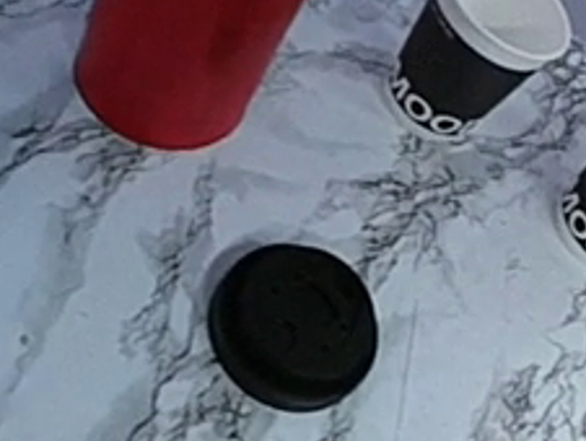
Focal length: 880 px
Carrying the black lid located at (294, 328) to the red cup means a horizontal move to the left in the frame.
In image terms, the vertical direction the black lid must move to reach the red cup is up.
